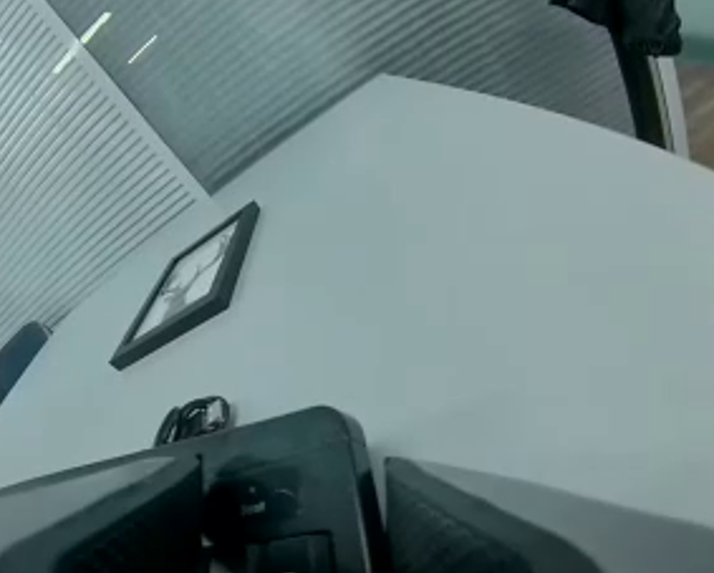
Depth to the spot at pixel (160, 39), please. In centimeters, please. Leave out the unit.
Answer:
59.2
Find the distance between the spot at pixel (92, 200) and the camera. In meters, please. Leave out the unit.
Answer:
0.736
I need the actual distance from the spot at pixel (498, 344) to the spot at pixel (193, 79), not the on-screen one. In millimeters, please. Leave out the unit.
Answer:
766
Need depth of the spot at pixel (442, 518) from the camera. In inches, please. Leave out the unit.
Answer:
2.7
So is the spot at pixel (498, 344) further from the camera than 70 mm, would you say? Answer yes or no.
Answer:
yes
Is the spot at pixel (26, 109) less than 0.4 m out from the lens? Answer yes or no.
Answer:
no
